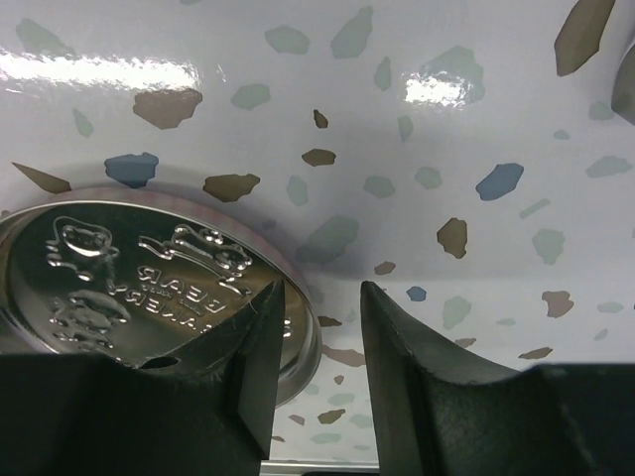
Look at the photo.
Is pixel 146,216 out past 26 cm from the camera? nope
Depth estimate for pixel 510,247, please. Its depth is about 14.7 cm.
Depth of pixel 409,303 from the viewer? Close to 16.7 cm.
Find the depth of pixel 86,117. Somewhere near 11.6 cm.
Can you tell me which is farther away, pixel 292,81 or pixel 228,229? It would be pixel 228,229.
